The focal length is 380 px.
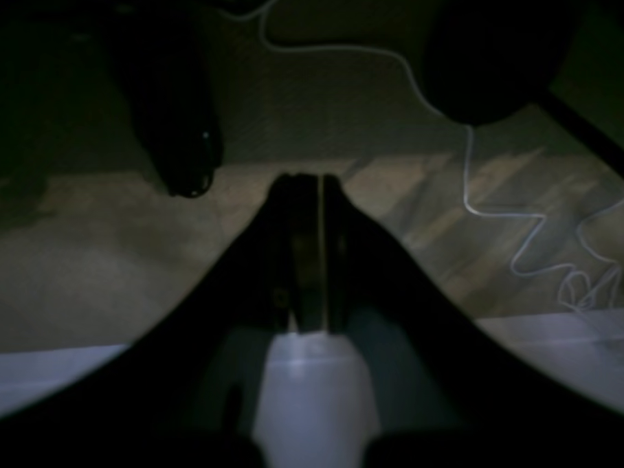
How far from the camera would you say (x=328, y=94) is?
494 millimetres

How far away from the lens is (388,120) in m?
0.53

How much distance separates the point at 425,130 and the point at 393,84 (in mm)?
93

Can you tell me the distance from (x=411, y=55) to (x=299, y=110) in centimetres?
15.8

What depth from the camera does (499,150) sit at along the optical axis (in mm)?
594

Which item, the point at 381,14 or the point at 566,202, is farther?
the point at 566,202

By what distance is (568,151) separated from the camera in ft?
2.00

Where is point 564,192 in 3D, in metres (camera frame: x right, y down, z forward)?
(0.458, -0.076, 0.672)

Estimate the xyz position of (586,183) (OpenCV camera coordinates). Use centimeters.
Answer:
(49.4, -9.0, 66.4)

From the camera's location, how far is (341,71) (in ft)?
1.55

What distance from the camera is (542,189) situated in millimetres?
663

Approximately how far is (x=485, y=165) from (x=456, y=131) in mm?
97

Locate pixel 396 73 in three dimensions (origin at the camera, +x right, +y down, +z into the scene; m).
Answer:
(0.109, -0.208, 0.484)

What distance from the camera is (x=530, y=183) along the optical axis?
2.130ft

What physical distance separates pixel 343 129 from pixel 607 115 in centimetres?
39.1

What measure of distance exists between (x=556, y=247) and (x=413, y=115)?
1.607 ft

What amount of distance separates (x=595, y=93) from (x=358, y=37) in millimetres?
350

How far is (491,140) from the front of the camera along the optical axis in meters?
0.58

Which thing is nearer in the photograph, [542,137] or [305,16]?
[305,16]

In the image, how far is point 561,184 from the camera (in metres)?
0.66
